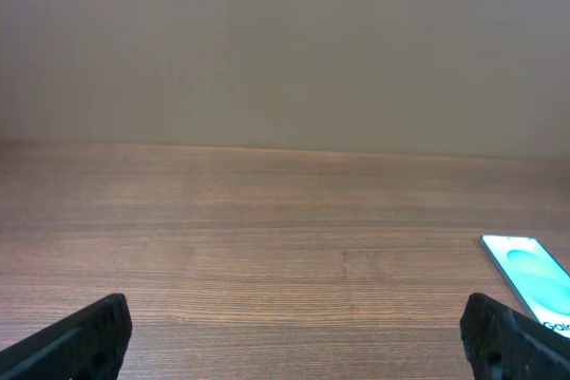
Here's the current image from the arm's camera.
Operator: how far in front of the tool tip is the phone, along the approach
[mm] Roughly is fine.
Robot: 172 millimeters.
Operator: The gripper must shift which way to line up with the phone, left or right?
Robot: Right.
